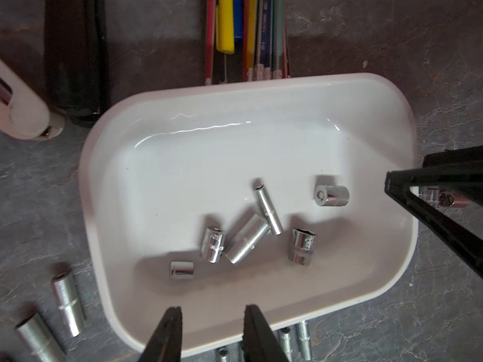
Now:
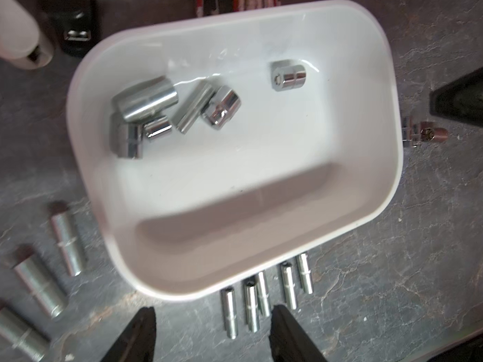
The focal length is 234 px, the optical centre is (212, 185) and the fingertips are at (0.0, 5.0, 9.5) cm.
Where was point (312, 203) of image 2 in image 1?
[317, 262]
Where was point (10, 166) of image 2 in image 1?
[20, 230]
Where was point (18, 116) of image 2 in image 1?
[29, 183]
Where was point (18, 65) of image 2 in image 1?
[31, 139]
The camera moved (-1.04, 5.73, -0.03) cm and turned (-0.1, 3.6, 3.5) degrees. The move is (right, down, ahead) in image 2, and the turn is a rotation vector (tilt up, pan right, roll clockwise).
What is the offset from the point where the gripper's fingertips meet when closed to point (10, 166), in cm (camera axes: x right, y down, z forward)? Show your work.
Match in image 1: (20, 230)
Lens distortion: small
Without the rotation = (20, 230) rotated by (0.1, -3.6, -3.5) degrees = (-3, 245)
Parallax in y = 245 - 166 = 79 px
Pixels from centre = 245 - 185 = 60 px
Depth = (focal length * move down - pixels from centre * move ahead) / parallax = (234 * 5.73 - 60 * (-0.03)) / 79 = (1340.82 - (-1.8)) / 79 = 1342.62 / 79 = 17.0 cm
Right of the camera = (x - centre x) * depth / focal length = (10 - 212) * 17.0 / 234 = -14.7 cm
Down from the camera = (y - centre y) * depth / focal length = (166 - 185) * 17.0 / 234 = -1.4 cm
From the fingertips = (right, down, depth) - fingertips = (-14.7, -1.4, 17.0) - (0.0, 5.0, 9.5) = (-14.7, -6.4, 7.5) cm
Between the fingers? no
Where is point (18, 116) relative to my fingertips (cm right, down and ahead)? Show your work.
Match in image 1: (29, 183)
Lens distortion: small
Without the rotation = (29, 183) rotated by (0.1, -3.6, -3.5) degrees = (4, 195)
Parallax in y = 195 - 116 = 79 px
Pixels from centre = 195 - 185 = 10 px
Depth = (focal length * move down - pixels from centre * move ahead) / parallax = (234 * 5.73 - 10 * (-0.03)) / 79 = (1340.82 - (-0.3)) / 79 = 1341.12 / 79 = 17.0 cm
Right of the camera: about -14.1 cm
Down from the camera: about -4.7 cm
From the fingertips = (right, down, depth) - fingertips = (-14.1, -4.7, 17.0) - (0.0, 5.0, 9.5) = (-14.1, -9.7, 7.5) cm
Between the fingers? no
